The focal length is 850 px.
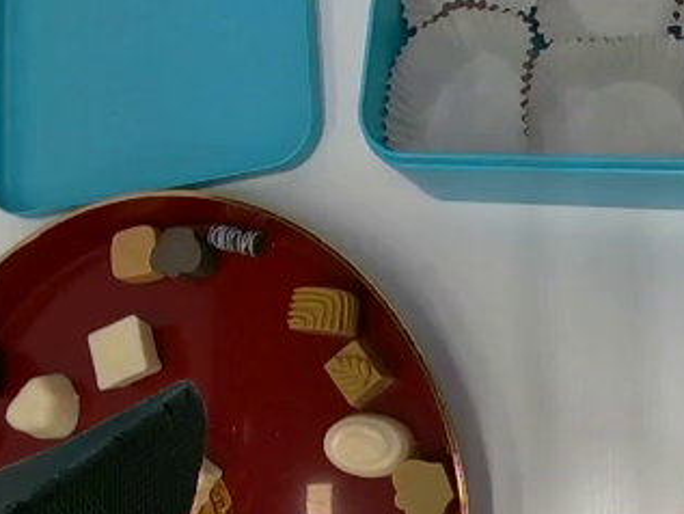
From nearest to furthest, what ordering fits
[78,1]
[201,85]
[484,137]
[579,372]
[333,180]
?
1. [579,372]
2. [484,137]
3. [333,180]
4. [201,85]
5. [78,1]

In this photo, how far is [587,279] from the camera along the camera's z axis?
0.336m

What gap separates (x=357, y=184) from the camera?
389 millimetres

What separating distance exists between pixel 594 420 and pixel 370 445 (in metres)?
0.092

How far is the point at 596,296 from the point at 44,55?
323 millimetres

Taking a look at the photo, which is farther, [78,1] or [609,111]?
[78,1]

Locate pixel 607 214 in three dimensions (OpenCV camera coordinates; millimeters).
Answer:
(109, -18, 337)

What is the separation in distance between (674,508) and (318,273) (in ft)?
0.592

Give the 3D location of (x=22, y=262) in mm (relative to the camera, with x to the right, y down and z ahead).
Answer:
(-152, 3, 433)

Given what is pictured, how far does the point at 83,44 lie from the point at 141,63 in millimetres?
41

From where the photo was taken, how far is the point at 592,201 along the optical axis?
0.332 m

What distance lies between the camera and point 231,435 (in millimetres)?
389

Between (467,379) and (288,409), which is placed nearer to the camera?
(467,379)

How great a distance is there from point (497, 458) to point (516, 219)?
101 mm

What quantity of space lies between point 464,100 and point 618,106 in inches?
2.61

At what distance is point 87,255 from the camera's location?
0.437 meters

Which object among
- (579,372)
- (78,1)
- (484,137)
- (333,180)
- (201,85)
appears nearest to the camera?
(579,372)

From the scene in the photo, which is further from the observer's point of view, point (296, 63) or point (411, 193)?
point (296, 63)

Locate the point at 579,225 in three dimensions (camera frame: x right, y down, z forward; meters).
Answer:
(0.098, -0.013, 0.341)

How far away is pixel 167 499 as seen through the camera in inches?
5.32

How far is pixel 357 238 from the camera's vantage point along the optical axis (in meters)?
0.384

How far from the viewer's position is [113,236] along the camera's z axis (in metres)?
0.425

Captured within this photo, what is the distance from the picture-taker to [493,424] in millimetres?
342
